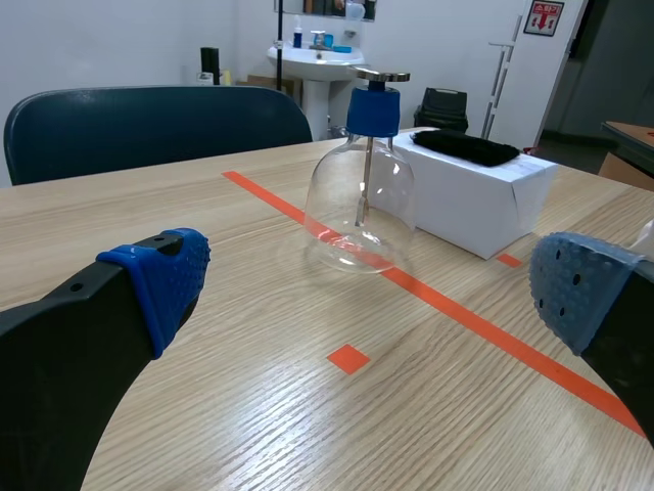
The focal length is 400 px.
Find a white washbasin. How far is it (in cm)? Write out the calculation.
Pixel: (305, 63)
Endpoints: (283, 62), (352, 65)
Size in the image = √((352 - 283)² + (65 - 62)²) = 69 px
Physical size ≈ 36.9 cm
Distance = focal length × physical size / size in the image = 400 × 36.9 / 69 = 213.9 cm
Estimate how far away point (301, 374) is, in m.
0.24
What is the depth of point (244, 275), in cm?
32.1
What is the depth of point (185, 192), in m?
0.45
